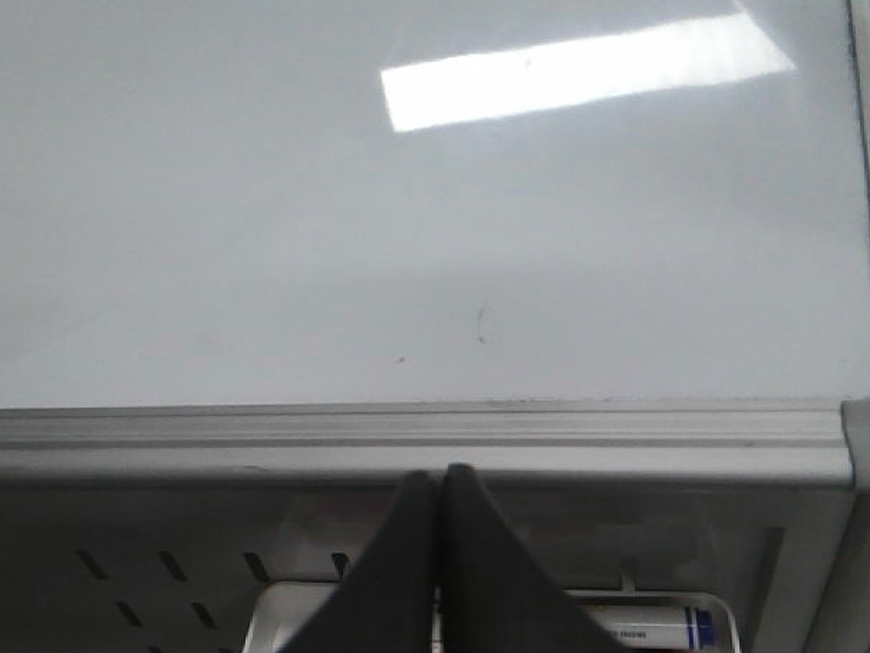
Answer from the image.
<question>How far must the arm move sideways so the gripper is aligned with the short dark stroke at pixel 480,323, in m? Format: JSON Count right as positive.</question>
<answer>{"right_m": 0.012}</answer>
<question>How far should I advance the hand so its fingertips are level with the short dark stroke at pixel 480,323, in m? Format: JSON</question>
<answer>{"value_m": 0.090}</answer>
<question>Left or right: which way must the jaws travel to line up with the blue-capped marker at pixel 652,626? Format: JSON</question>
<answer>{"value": "right"}</answer>
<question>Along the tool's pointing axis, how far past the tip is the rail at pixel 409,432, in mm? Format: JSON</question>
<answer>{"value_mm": 76}</answer>
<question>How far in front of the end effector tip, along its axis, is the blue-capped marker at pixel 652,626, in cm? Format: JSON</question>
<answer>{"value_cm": 10.3}</answer>
